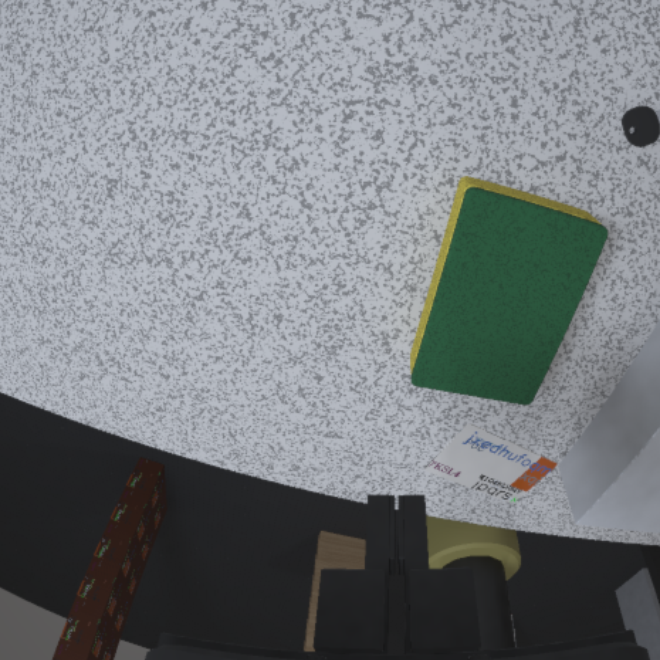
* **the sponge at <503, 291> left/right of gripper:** right
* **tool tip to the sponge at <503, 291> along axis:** 0.112 m
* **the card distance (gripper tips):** 0.208 m
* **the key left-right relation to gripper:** right
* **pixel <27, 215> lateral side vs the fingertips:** left
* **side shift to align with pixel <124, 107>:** 0.138 m left
